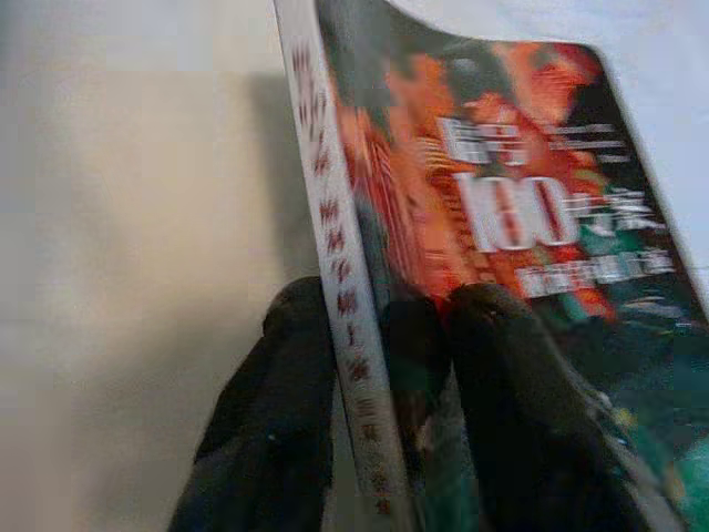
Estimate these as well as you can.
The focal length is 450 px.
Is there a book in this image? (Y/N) Y
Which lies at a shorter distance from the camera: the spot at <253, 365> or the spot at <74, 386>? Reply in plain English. Between the spot at <253, 365> and the spot at <74, 386>, the lens is nearest to the spot at <253, 365>.
